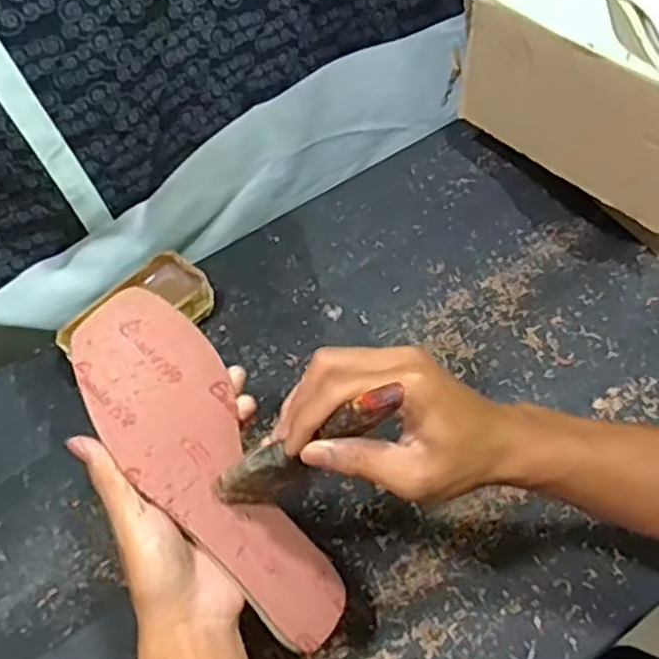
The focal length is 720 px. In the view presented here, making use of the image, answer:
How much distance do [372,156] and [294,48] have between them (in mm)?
245

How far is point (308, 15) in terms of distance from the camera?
0.812 meters

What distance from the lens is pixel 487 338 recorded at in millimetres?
631

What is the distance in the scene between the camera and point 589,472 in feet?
1.270

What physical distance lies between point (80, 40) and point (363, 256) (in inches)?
12.28

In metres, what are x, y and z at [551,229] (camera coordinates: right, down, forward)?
(0.224, -0.101, 0.706)

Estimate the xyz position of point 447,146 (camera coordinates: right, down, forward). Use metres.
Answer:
(0.124, -0.191, 0.738)

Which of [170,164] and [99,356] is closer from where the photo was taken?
[99,356]

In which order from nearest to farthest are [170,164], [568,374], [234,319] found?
1. [568,374]
2. [234,319]
3. [170,164]

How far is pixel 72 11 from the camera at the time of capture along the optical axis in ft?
2.042

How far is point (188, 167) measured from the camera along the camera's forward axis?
0.841m

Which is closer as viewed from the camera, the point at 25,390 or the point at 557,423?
the point at 557,423

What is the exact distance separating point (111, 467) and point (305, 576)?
135mm

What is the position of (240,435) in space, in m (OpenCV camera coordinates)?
(-0.055, 0.066, 0.464)

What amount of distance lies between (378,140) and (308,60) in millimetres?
203

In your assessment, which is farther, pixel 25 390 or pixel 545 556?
pixel 25 390

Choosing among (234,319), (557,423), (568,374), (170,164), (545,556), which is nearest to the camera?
(557,423)

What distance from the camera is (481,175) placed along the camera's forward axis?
712mm

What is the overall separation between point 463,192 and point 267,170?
0.324 meters

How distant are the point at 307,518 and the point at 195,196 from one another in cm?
45.8

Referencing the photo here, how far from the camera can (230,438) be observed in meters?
0.458

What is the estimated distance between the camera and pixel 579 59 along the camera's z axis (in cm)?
54.7

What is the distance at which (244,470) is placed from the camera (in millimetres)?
409
